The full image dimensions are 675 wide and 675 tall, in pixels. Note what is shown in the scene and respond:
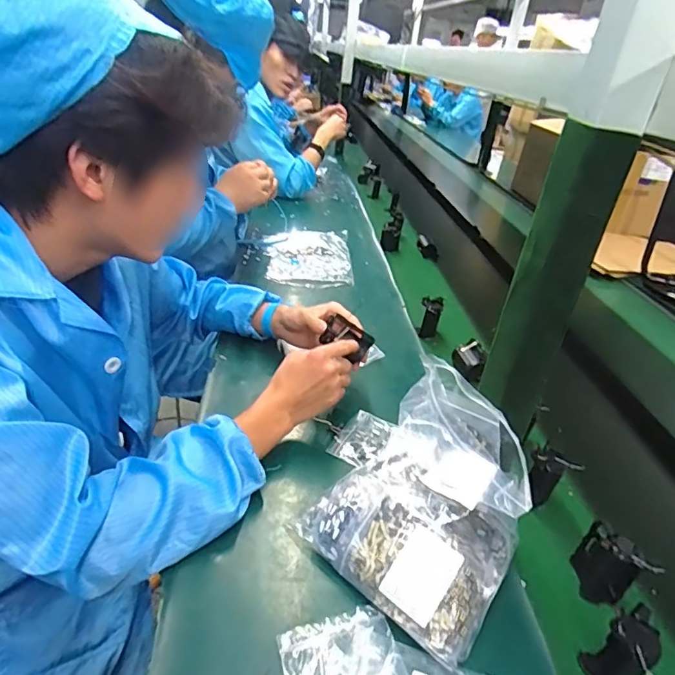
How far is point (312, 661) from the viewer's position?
1.353 feet

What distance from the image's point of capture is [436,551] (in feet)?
1.49

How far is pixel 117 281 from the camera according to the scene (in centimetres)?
64.7

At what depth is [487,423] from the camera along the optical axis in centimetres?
48.5

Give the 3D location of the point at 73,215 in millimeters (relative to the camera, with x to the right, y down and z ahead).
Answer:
(-259, -119, 483)

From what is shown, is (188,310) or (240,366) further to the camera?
(188,310)

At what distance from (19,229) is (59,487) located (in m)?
0.25

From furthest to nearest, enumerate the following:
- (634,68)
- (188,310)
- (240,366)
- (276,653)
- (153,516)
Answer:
(188,310) > (240,366) > (153,516) > (276,653) > (634,68)

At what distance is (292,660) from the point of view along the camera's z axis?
413 millimetres

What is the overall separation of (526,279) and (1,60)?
1.498ft

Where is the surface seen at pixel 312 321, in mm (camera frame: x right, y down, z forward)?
(-37, -23, 724)

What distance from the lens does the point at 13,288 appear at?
18.49 inches

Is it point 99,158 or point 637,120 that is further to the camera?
point 99,158

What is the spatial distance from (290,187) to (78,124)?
118.2 cm

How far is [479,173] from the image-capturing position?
2.36 meters

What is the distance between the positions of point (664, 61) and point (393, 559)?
0.44 meters

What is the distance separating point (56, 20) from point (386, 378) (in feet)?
2.02

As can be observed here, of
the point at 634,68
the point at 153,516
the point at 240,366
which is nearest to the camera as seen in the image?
the point at 634,68

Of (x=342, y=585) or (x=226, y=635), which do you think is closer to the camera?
(x=226, y=635)

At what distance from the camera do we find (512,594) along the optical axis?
0.48m

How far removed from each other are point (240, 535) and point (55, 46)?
471 millimetres

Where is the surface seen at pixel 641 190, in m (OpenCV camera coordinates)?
(0.984, -0.478, 1.597)

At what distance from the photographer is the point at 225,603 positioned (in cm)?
45.3
